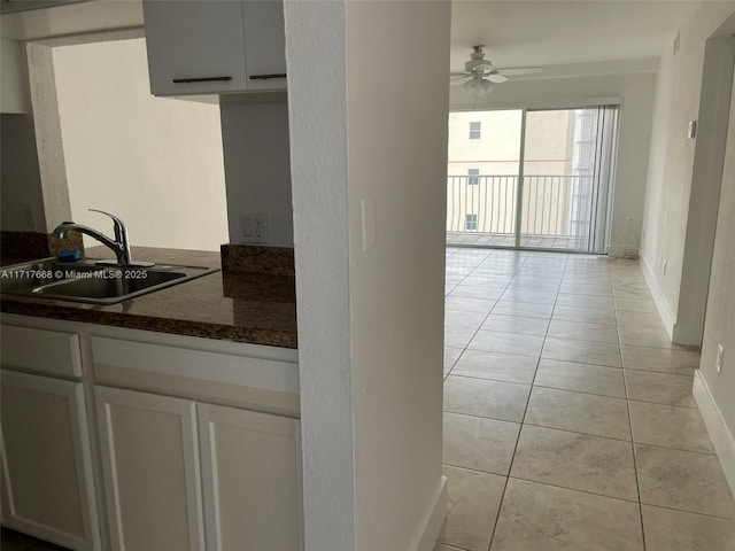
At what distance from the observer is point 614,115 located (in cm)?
682

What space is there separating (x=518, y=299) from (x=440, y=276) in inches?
133

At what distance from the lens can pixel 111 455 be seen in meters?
1.60

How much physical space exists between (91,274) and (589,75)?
256 inches

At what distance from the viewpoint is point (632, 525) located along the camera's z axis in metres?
1.95

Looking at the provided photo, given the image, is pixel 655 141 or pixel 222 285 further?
pixel 655 141

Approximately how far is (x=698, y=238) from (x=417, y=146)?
3.00 m

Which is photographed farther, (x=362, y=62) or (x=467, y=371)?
(x=467, y=371)

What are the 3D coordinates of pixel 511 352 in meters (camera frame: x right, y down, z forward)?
(0.95, 0.51, 3.60)

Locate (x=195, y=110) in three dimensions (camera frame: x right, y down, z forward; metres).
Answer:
(-1.29, -1.24, 4.12)

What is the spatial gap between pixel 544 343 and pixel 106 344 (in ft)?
9.77

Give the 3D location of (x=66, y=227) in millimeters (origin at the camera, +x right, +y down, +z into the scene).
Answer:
(-1095, -173, 1991)

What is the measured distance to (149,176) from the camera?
3.66 metres

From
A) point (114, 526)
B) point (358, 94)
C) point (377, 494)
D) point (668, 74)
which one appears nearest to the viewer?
point (358, 94)

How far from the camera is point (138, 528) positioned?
5.36 ft

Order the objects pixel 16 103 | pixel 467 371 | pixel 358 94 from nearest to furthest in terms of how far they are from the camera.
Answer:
pixel 358 94, pixel 16 103, pixel 467 371

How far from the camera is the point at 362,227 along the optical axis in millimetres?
1116

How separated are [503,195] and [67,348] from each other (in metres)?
7.52

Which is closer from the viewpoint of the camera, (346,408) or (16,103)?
(346,408)

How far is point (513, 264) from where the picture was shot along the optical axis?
660 cm

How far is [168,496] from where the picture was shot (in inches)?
61.4

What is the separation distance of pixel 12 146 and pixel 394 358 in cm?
217

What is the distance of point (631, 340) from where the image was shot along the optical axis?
3.83m
